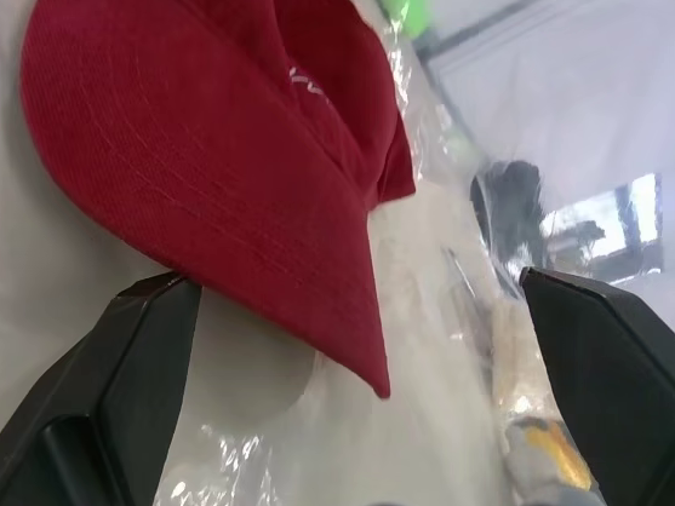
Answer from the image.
[request] Depth estimate for the dark red cap @ 215,161, please. Measure in m.
[reply] Depth: 0.12 m.
[request] please estimate depth for pixel 339,449
Measure in m.
[reply] It's roughly 0.16 m from the lens.
[request] Let me know the depth of pixel 468,53. Measure in m.
[reply] It's about 0.93 m away.
[request] Find the distance between pixel 106,345 and the dark red cap @ 215,161. Measure in m.
[reply] Close to 0.07 m.
[request] Tell which is farther away: pixel 326,387 or pixel 153,403.
[reply] Pixel 326,387 sits farther back.
[request] How far is pixel 284,327 from pixel 326,387? Measure in m.
[reply] ~0.05 m
[request] Find the real distance, not the image one, between pixel 468,53 and pixel 339,449. Measure in m.
[reply] Around 0.93 m, point to point.
